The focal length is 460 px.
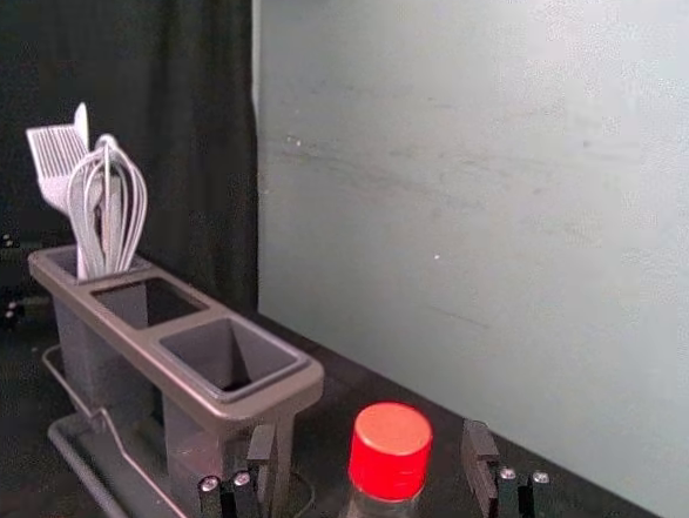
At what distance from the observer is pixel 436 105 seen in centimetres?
71.3

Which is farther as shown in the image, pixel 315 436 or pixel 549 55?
pixel 549 55

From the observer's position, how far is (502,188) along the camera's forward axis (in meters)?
0.680

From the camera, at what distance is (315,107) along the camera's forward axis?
0.855 metres

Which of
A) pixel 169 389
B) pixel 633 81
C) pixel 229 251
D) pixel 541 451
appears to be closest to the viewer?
pixel 169 389

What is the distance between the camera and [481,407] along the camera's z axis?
31.08 inches

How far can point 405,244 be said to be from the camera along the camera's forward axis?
80.4 centimetres

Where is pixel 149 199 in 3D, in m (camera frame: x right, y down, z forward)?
(-0.386, -0.119, 0.910)

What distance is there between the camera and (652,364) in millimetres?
615

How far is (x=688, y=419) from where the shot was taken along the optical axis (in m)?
0.604

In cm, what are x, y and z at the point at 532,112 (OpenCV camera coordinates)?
(25.5, -20.0, 63.2)

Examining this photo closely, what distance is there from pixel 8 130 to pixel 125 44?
0.774 ft

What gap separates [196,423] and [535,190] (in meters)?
0.583

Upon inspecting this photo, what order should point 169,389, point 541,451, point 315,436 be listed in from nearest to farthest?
point 169,389 → point 315,436 → point 541,451

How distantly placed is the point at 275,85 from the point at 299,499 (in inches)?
30.20

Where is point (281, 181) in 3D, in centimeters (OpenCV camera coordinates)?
(-13.0, -15.9, 95.2)

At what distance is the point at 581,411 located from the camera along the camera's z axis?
27.02 inches

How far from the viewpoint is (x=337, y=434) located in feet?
1.369

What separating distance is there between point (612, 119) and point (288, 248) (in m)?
0.625

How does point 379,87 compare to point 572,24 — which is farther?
point 379,87

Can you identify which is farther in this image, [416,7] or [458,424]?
[416,7]

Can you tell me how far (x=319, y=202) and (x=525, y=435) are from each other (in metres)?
0.547

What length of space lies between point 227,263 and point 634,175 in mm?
769
